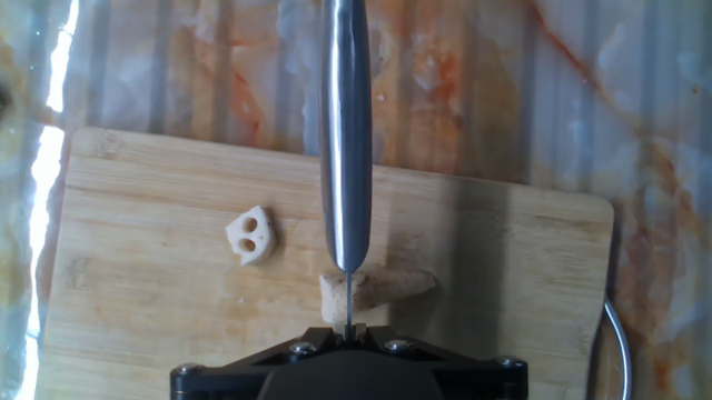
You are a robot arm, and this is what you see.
> Quick check: the slice @ (250, 236) wider than 0.01 meters? Reply YES or NO.
YES.
> Camera-to-slice @ (250, 236) range, in meters? Roughly is fine.
0.30 meters.
> Straight-line distance, the slice @ (250, 236) to the knife @ (346, 145), in meters? Roughly is fine.
0.15 meters.
> In three-dimensional space, how far apart are the root @ (376, 291) and the board @ (156, 290), in meters? Roughly is fine.
0.13 meters.
